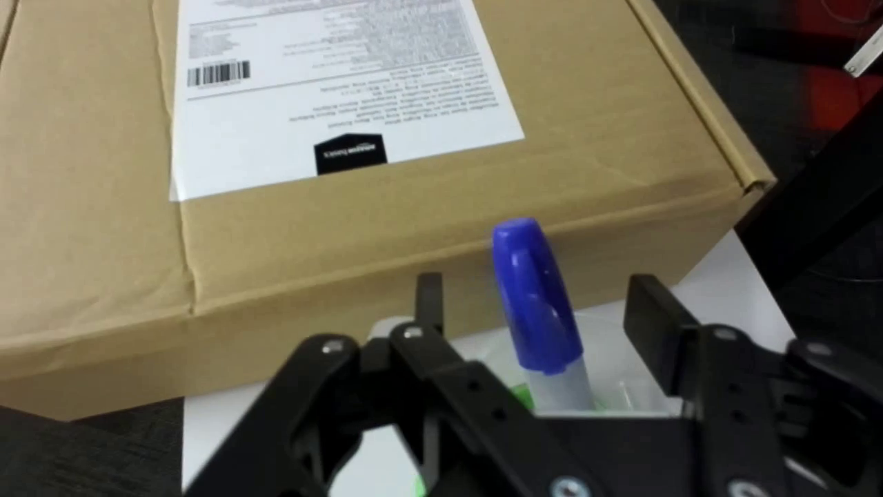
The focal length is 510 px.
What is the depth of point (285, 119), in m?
0.203
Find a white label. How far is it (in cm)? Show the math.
Location: (332, 89)
Edges: (174, 102), (488, 45)
Apparent span = √((488 - 174)² + (102 - 45)²) = 319 px
True span ≈ 13.4 cm
Distance = focal length · true span / apparent span = 510 · 13.4 / 319 = 21.4 cm
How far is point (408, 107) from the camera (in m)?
0.206
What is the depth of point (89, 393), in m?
0.188
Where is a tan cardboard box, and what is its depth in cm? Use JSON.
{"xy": [345, 228], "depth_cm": 17.7}
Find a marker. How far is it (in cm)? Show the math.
Location: (541, 304)
Edges: (509, 326), (573, 309)
Apparent span = √((573 - 509)² + (326 - 309)²) = 66 px
True span ≈ 2.1 cm
Distance = focal length · true span / apparent span = 510 · 2.1 / 66 = 16.2 cm
